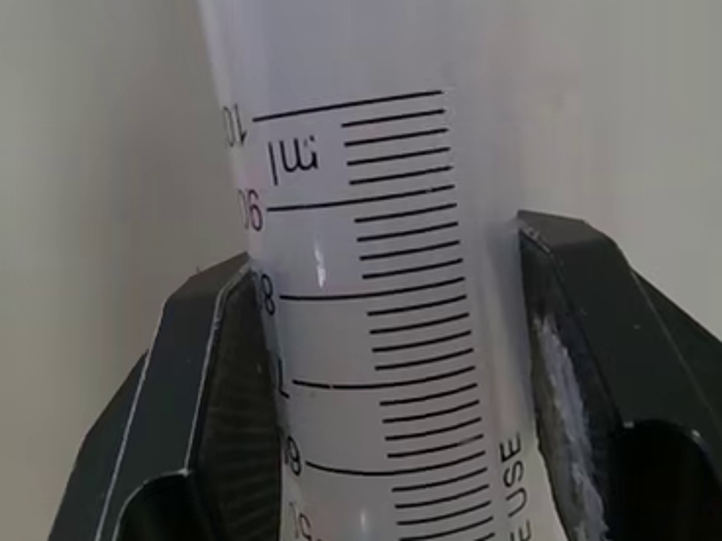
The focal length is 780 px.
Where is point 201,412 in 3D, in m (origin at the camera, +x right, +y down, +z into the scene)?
(-0.014, 0.012, 0.068)

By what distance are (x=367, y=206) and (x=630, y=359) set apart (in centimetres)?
3.0

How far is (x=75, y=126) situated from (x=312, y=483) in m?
0.068

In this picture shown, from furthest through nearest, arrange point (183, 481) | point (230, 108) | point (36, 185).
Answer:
point (36, 185)
point (230, 108)
point (183, 481)

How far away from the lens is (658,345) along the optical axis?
6.9cm

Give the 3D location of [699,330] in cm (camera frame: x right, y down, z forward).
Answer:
(2.9, 0.5, 6.9)

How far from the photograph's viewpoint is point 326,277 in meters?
0.084

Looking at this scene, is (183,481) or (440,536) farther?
(440,536)

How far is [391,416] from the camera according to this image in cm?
8.6

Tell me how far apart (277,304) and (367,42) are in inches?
1.20

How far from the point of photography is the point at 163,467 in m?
0.064

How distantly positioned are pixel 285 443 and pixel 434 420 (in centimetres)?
1.8

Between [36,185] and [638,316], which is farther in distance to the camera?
[36,185]

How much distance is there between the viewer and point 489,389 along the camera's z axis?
0.288 ft

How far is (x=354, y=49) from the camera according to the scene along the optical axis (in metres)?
0.081

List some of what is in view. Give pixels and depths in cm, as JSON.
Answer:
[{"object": "marked barrel", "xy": [361, 218], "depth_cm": 8.3}]

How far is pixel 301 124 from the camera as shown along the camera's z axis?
8.2 cm

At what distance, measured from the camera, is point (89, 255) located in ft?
0.404
